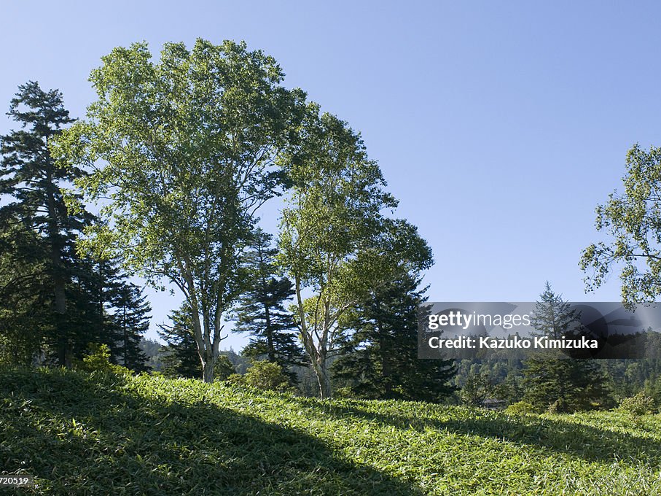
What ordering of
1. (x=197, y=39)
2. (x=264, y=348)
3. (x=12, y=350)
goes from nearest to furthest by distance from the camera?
(x=197, y=39), (x=12, y=350), (x=264, y=348)

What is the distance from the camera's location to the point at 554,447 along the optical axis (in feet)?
31.4

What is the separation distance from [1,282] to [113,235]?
15.5m

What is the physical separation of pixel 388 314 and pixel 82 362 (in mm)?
17050

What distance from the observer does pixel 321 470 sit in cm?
734

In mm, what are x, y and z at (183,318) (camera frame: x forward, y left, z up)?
(17898, 4807, -2298)

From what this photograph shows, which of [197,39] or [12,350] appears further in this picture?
[12,350]

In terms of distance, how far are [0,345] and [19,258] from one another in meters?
3.87

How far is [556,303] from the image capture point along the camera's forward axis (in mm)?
41401

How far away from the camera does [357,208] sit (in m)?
19.6

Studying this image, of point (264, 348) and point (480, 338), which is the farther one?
point (264, 348)

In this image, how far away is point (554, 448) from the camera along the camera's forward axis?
9.50m

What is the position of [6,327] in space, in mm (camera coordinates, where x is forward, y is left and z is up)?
(23733, 13897, -3398)

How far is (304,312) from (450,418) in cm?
1115

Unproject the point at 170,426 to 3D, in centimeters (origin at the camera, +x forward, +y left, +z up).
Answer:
(787, 229, -256)

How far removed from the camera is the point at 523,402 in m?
38.5

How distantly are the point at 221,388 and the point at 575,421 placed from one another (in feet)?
29.8

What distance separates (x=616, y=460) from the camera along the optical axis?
8.99 m

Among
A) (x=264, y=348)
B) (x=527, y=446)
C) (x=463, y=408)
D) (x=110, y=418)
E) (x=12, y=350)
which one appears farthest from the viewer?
(x=264, y=348)

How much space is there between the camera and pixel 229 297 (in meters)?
15.1

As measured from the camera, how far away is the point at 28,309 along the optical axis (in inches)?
988

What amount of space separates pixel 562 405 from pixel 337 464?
3466 centimetres

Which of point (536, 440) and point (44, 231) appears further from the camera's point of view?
point (44, 231)
